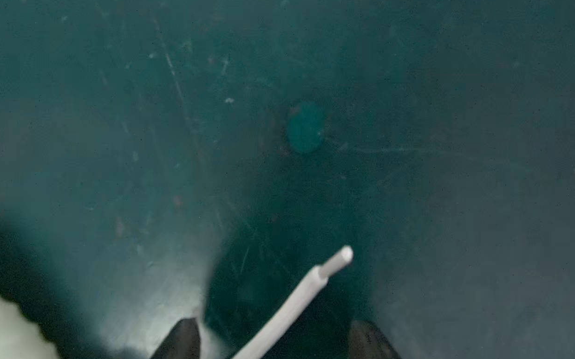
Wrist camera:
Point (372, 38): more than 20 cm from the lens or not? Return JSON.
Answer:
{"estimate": false}
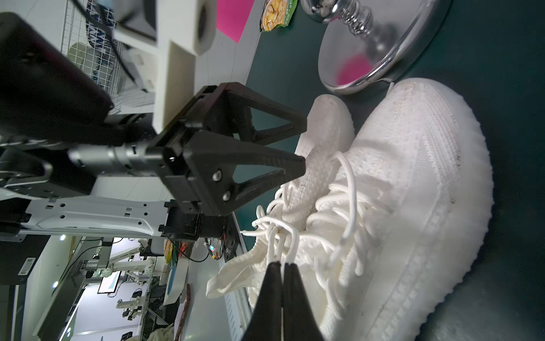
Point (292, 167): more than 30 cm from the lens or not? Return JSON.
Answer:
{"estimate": false}
